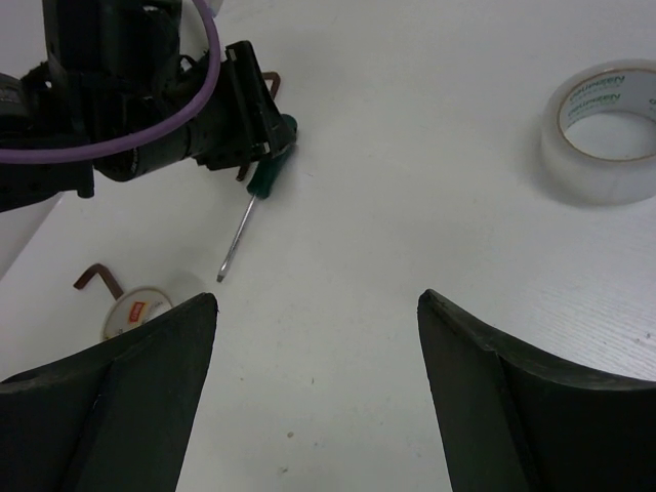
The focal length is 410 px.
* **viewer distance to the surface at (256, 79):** 33.9cm.
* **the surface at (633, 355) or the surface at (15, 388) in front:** The surface at (15, 388).
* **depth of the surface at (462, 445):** 10.1cm.
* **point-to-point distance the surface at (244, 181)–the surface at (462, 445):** 40.5cm.
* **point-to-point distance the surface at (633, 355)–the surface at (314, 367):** 23.1cm.
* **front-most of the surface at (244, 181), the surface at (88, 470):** The surface at (88, 470).
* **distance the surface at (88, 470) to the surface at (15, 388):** 2.0cm.
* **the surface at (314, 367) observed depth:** 34.7cm.
